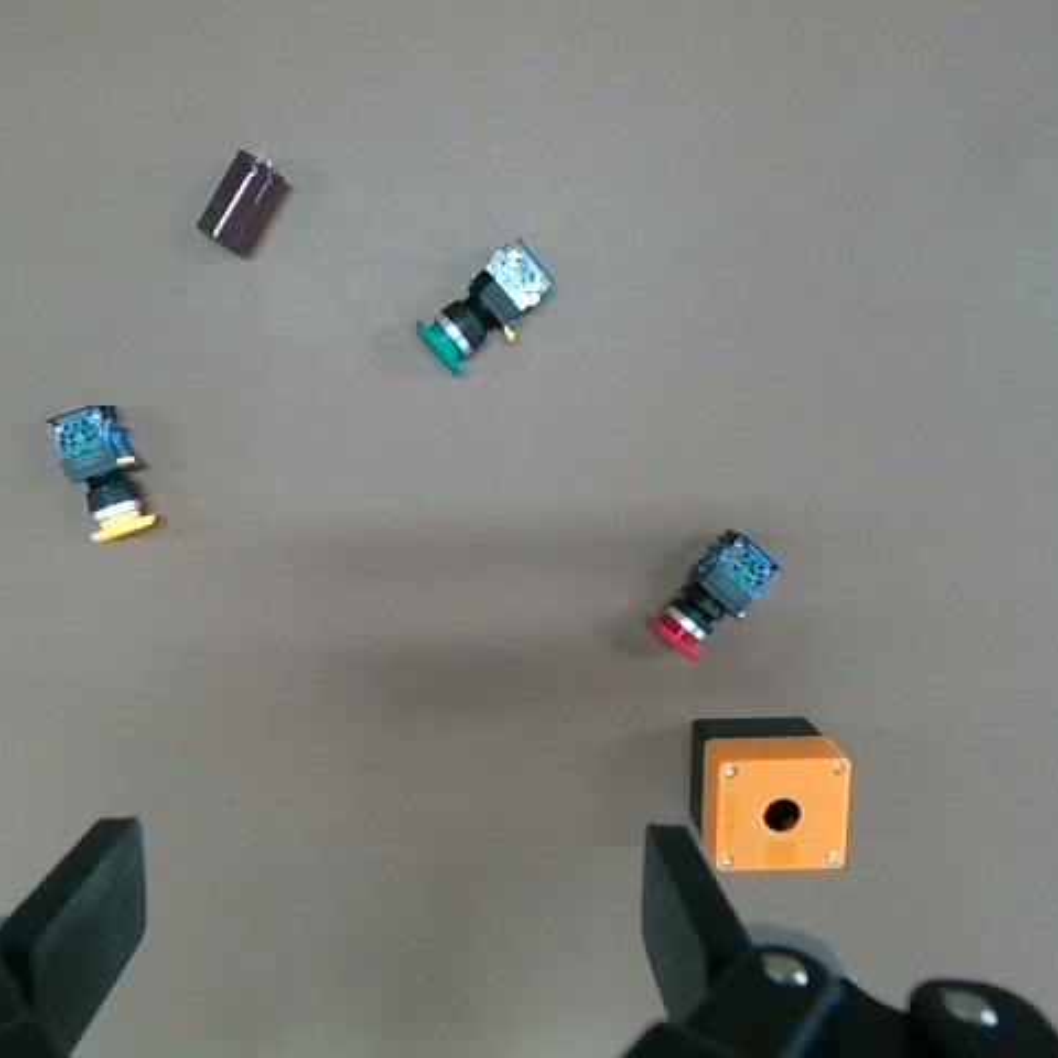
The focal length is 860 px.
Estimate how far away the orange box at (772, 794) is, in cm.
52.2
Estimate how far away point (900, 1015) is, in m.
0.10
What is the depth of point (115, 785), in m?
0.57
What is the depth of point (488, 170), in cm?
49.7
